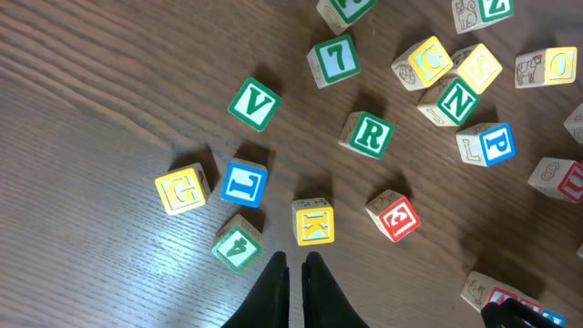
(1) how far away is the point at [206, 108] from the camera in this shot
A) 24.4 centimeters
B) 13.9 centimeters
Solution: A
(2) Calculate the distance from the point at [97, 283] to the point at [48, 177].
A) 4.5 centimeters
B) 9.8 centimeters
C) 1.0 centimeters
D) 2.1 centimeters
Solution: B
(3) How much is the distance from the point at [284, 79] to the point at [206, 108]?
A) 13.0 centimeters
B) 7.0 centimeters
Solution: B
